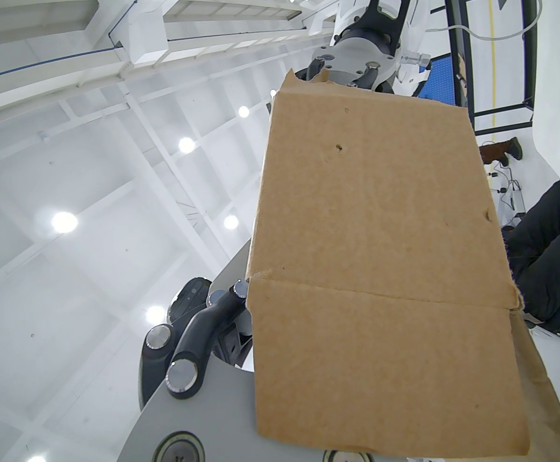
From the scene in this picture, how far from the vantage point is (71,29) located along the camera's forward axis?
3.119m

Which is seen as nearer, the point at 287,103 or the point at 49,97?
the point at 287,103

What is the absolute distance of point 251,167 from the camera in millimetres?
5564

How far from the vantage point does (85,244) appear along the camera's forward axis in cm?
347.4

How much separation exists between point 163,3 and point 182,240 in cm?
386.1

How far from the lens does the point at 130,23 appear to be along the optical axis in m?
3.002

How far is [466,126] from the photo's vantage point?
0.078 metres

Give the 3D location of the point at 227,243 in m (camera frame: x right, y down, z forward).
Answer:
(-1.284, 0.315, 5.113)

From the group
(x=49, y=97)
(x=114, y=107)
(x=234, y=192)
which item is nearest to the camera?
(x=49, y=97)

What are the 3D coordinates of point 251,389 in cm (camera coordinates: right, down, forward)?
(-0.8, 4.1, 5.7)

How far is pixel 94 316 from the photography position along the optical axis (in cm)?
361.2

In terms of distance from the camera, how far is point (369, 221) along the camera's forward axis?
0.064 m

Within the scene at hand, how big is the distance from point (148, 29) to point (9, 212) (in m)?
3.415

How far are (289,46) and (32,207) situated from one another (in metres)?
7.270

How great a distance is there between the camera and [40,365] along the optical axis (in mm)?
3132

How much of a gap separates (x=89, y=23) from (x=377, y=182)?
5.582 metres

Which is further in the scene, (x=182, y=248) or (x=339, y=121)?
(x=182, y=248)

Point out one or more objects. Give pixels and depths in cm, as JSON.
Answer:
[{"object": "carton", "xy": [378, 262], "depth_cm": 5.9}]
